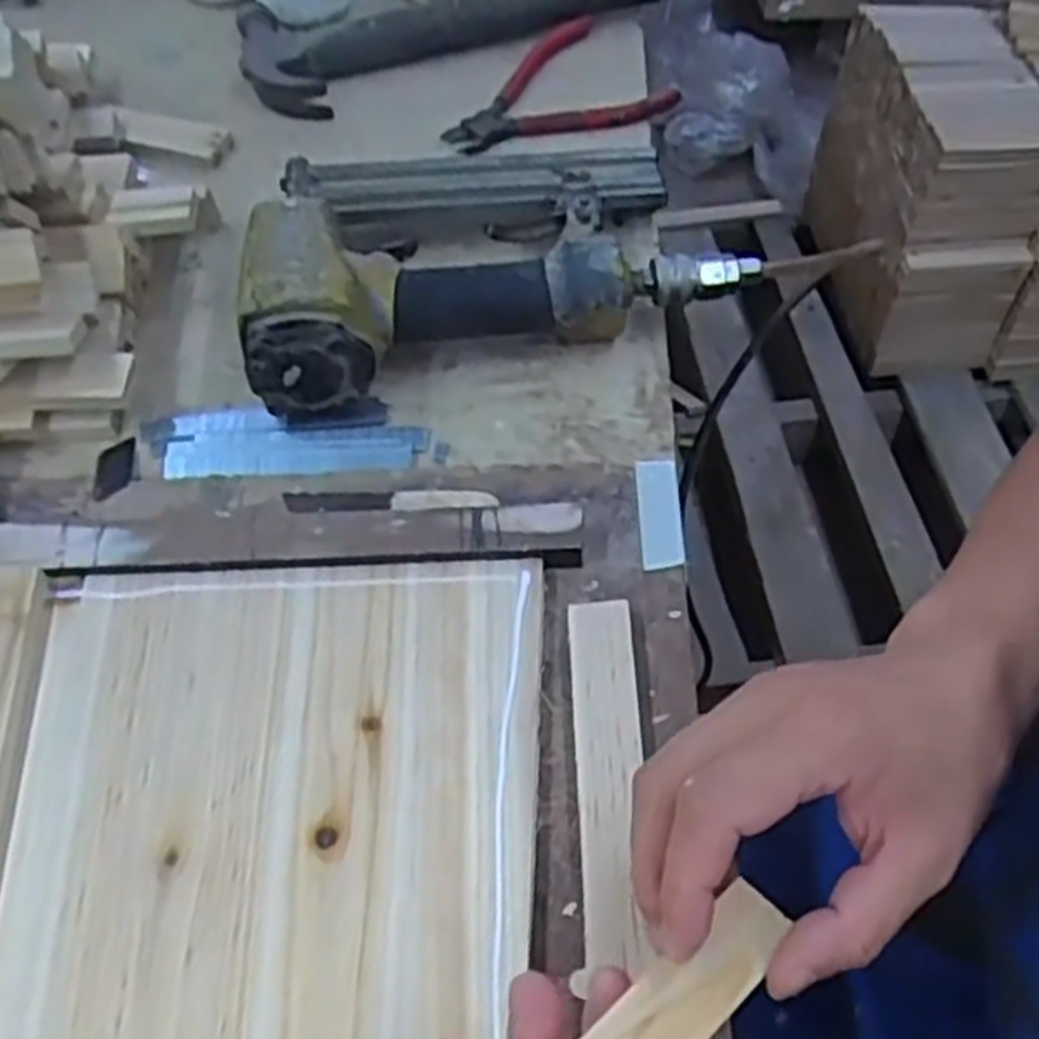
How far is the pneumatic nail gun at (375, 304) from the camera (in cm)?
54.3
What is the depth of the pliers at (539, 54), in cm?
63.2
